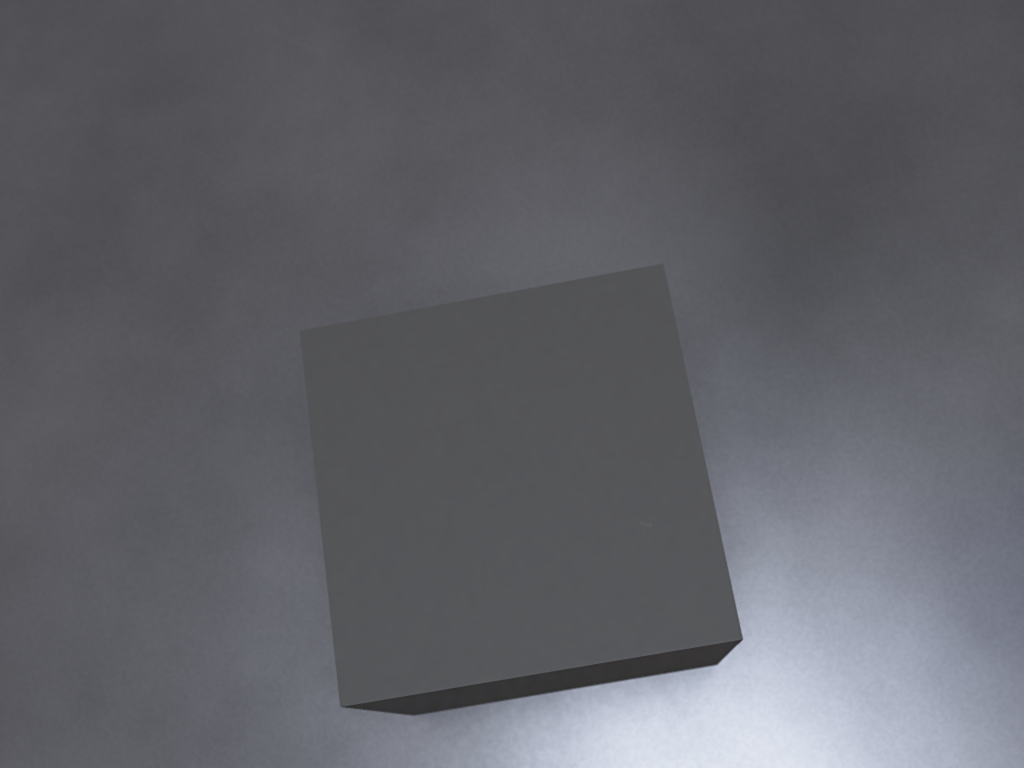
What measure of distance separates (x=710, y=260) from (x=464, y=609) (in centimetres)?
11.1

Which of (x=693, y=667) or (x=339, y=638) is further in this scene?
(x=693, y=667)

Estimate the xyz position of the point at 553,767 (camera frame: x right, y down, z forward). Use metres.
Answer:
(0.008, 0.075, 0.230)

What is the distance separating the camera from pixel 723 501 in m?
0.242

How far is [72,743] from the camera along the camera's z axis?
0.790 feet

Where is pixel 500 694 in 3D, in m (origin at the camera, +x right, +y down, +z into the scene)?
(-0.002, 0.056, 0.212)

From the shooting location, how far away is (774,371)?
248mm

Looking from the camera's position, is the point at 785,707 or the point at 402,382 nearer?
the point at 402,382

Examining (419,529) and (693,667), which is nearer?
(419,529)

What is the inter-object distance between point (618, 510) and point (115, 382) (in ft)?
0.440

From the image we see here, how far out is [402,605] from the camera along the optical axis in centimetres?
18.1

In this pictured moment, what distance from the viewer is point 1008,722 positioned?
0.224 m

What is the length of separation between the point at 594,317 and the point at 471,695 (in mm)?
68

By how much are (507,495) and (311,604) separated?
0.255 feet

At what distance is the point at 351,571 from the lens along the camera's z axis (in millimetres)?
183

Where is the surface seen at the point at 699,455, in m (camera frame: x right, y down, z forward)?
(0.029, 0.011, 0.183)

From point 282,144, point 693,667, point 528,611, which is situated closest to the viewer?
point 528,611

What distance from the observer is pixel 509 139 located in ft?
0.888

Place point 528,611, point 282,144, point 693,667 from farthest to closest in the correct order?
1. point 282,144
2. point 693,667
3. point 528,611

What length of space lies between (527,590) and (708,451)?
78mm

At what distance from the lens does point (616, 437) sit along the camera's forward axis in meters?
0.185

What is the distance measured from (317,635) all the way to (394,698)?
0.222 feet

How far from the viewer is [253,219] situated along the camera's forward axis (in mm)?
271
